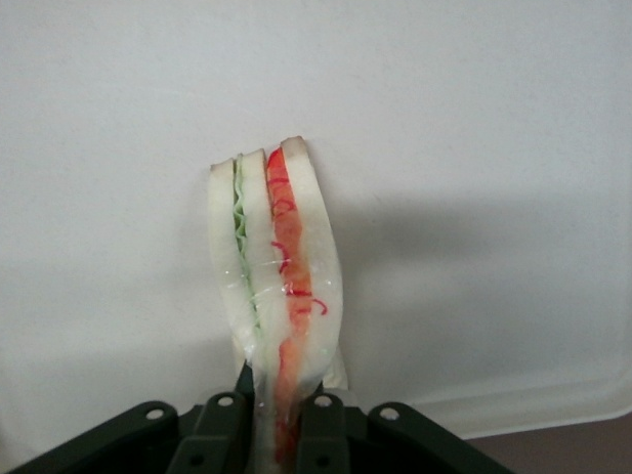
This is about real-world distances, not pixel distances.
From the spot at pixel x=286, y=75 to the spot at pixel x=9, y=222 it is 0.154 meters.
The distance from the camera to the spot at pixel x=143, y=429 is 0.102 meters.
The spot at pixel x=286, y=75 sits 0.186 meters from the camera.
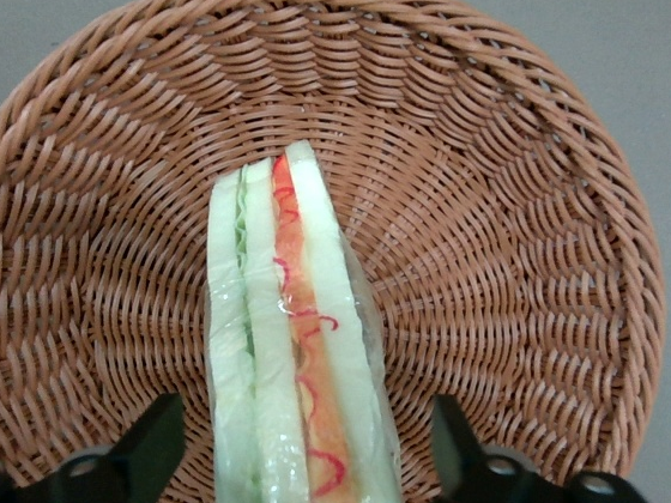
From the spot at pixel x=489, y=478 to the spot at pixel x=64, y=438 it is 0.200 meters.
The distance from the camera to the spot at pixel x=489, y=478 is 0.101 meters.
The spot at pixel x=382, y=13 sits 0.171 meters from the camera.
